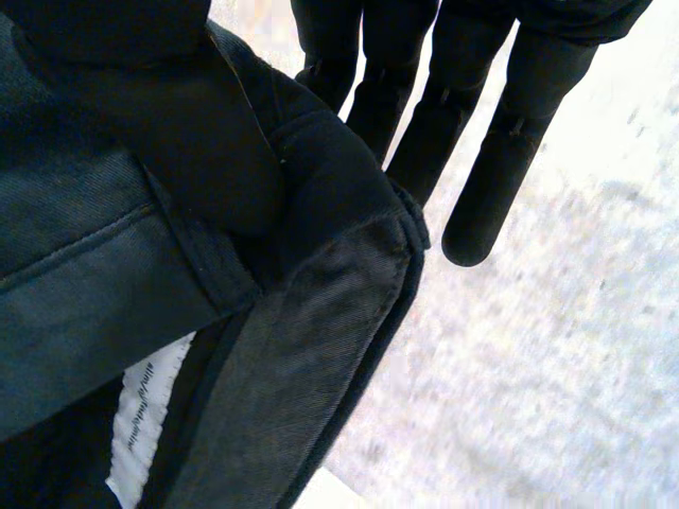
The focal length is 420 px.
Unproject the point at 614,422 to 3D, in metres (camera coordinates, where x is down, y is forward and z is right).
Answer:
(0.215, 0.518, 0.350)

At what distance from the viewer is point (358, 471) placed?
63.1 centimetres

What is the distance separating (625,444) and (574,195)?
319mm

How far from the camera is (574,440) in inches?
21.09

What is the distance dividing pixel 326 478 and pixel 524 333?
0.362 meters

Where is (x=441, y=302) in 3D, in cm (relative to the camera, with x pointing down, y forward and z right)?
(7.5, 60.2, 15.3)

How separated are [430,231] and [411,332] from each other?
0.151 metres

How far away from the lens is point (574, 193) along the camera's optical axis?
54.5cm

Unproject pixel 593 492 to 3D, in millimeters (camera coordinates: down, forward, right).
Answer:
(308, 527, 328)

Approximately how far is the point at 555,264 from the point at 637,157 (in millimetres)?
165

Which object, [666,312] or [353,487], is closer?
[666,312]

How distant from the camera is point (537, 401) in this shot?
1.813ft

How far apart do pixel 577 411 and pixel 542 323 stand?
118 mm

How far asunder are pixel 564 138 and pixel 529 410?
0.367 meters

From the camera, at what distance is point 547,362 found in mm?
550

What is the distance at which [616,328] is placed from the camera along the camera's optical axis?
520 millimetres

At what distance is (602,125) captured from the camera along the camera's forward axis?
1.764 ft

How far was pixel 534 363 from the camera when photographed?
55.6 cm

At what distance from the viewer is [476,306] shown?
58.4cm
